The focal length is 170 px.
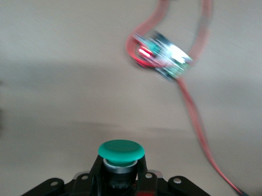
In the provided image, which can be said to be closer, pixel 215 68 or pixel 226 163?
pixel 215 68

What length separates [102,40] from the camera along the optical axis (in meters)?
0.194

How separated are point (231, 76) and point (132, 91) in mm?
125

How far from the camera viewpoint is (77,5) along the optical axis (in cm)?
18.7

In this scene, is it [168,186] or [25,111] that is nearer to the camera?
[168,186]

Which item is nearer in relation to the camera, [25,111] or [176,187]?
[176,187]

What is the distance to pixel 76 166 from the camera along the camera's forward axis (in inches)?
8.85

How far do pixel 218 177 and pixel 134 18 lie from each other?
9.45 inches

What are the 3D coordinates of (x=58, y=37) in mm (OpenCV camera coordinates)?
(-85, -71, 193)

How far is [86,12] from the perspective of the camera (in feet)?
0.617

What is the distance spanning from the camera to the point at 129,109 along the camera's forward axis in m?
0.210

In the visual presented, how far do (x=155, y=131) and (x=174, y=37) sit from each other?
0.387 ft

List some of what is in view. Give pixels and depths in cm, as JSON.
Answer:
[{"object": "green-capped button", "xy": [120, 152], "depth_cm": 12.4}]

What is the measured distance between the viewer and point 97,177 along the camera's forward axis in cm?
12.4

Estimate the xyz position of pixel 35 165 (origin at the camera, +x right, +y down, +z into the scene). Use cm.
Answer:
(-13.2, 9.3, 22.4)

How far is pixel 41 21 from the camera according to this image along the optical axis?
18.9 cm

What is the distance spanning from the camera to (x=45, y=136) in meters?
0.216

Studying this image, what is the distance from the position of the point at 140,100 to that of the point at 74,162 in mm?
124
